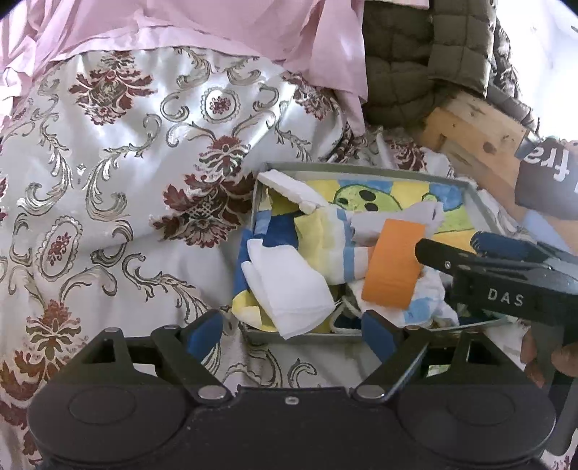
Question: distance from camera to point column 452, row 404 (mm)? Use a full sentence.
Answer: From the lens, point column 452, row 404 is about 48 millimeters away.

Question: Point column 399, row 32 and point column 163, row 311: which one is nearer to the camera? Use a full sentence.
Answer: From the camera's viewpoint, the closer of point column 399, row 32 and point column 163, row 311 is point column 163, row 311.

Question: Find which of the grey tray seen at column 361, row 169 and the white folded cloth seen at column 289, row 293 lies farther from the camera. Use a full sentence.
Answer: Of the two, the grey tray seen at column 361, row 169 and the white folded cloth seen at column 289, row 293, the farther is the grey tray.

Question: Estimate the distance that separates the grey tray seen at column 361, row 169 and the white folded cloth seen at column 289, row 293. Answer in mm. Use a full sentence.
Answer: Going straight from the grey tray seen at column 361, row 169 to the white folded cloth seen at column 289, row 293 covers 251 millimeters.

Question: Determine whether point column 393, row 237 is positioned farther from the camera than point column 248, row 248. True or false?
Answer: false

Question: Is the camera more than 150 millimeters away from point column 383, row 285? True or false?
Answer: true

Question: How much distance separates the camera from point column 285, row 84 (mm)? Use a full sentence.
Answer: Point column 285, row 84 is at a depth of 405 millimeters.

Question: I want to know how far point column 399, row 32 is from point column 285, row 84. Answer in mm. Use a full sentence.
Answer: The distance separating point column 399, row 32 and point column 285, row 84 is roughly 346 millimeters.

